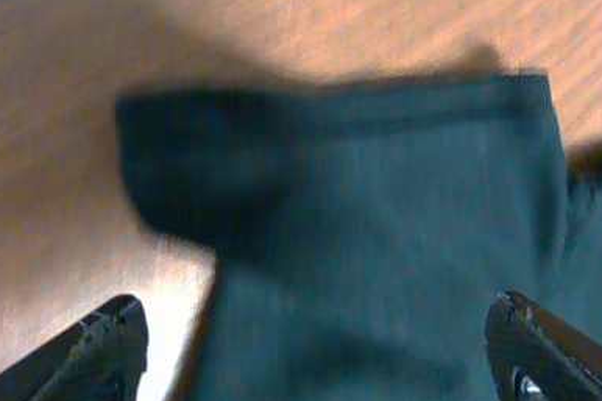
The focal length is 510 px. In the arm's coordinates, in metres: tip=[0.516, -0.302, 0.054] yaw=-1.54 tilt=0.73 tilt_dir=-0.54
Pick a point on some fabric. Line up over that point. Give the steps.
Fabric: pixel (385, 203)
Going straight down, the gripper lands at: (231, 283)
Gap right in the image ≈ 0.051 m
Gap up in the image ≈ 0.023 m
Image right, in the arm's axes = (cos(yaw), sin(yaw)) = (cos(-1.54), sin(-1.54)) = (0.031, -1.000)
Image up, in the arm's axes = (-sin(yaw), cos(yaw)) = (1.000, 0.031)
Move = gap right * image right + gap up * image up = 0.051 * (0.031, -1.000) + 0.023 * (1.000, 0.031) = (0.025, -0.050) m
Target = tip + move = (0.516, -0.302) + (0.025, -0.050) = (0.541, -0.352) m
Length of the move = sqrt(0.025^2 + (-0.050)^2) = 0.056 m
Lined up before moving (within 0.02 m)? 0.056 >= 0.02, so no
